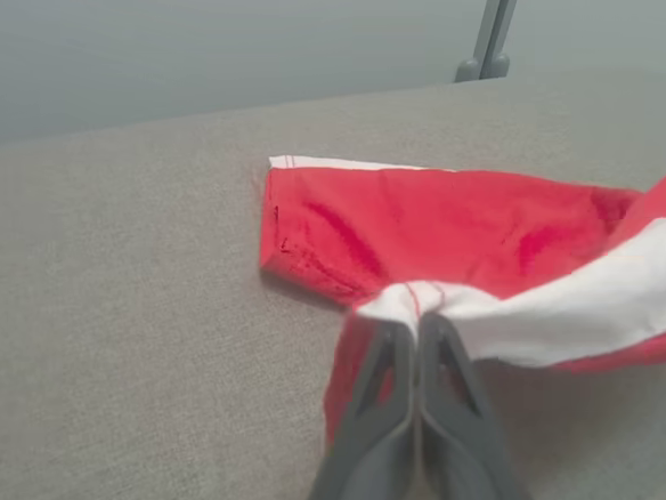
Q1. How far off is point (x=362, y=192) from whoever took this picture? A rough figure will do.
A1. 41 centimeters

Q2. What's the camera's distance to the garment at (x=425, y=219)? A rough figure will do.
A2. 39 centimeters

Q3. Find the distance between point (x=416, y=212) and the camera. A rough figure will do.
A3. 40 centimeters

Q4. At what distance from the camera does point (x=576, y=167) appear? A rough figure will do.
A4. 50 centimeters

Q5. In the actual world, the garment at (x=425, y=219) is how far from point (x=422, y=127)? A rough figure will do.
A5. 16 centimeters

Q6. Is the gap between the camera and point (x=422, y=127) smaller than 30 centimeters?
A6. nope

